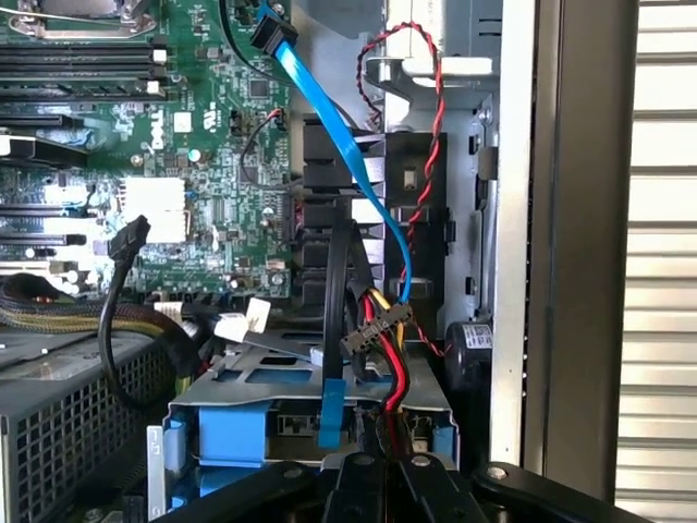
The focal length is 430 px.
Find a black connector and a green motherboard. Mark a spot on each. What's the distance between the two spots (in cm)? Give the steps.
Black connector: at (274, 32), depth ≈ 17.3 cm
Green motherboard: at (160, 155), depth ≈ 29.7 cm
Gap across the image ≈ 10.2 cm
Depth gap = 29.7 - 17.3 = 12.4 cm
Straight-line distance = √(gap across the image² + depth gap²) = √(10.2² + 12.4²) = 16.1 cm
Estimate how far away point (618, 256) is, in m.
0.147
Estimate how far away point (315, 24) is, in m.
0.296
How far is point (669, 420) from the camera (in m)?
0.317
